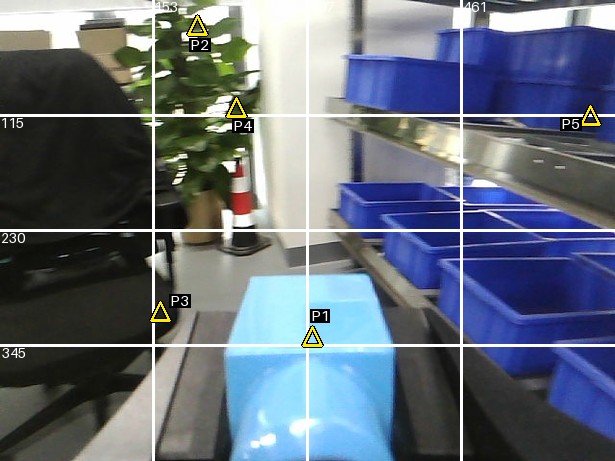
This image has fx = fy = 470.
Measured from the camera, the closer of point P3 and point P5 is point P3.
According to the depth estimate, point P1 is 0.1 meters from the camera.
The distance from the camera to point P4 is 2.7 meters.
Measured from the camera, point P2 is 2.6 meters away.
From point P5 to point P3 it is 1.4 meters.
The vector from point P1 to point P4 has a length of 2.7 meters.
